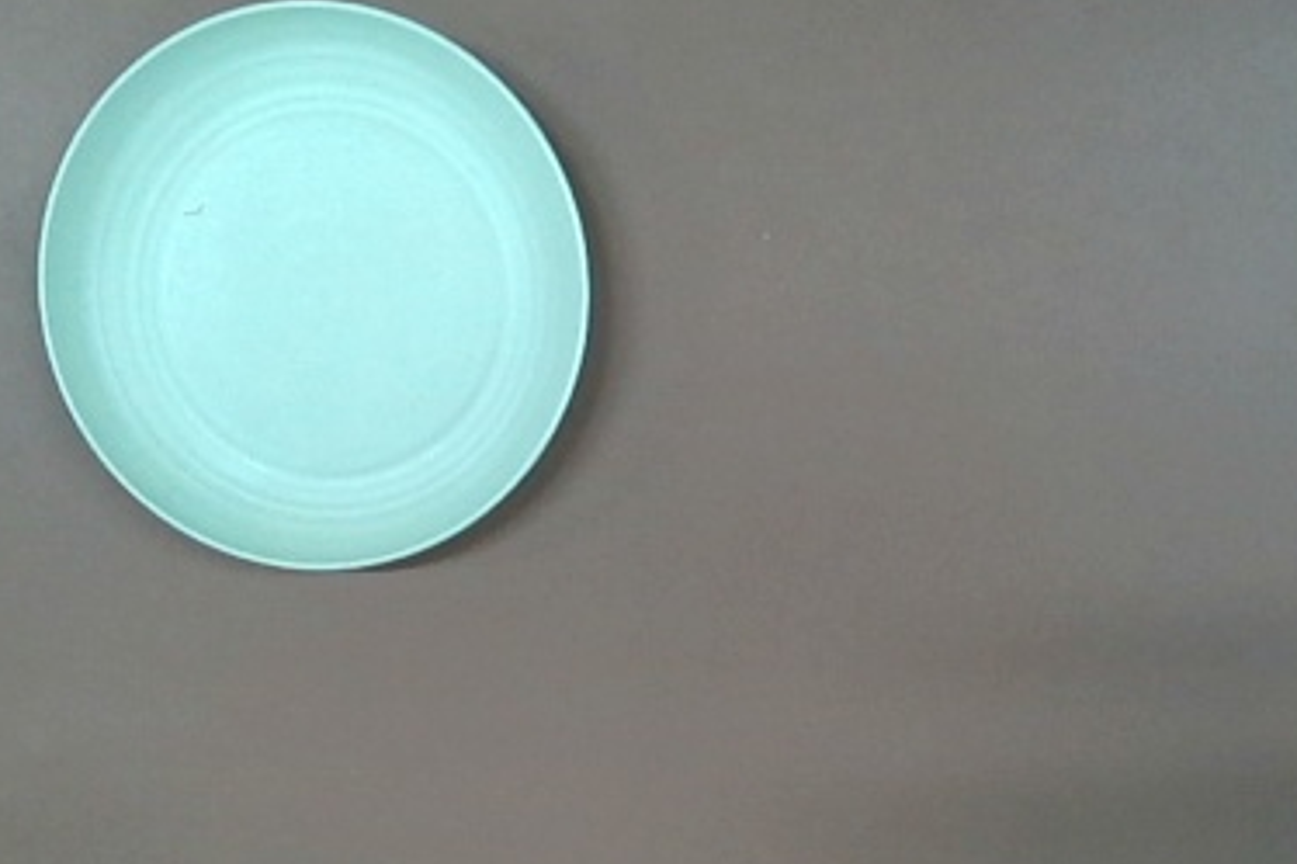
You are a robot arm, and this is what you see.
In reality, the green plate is 23 centimetres wide.
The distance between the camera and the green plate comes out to 56 centimetres.
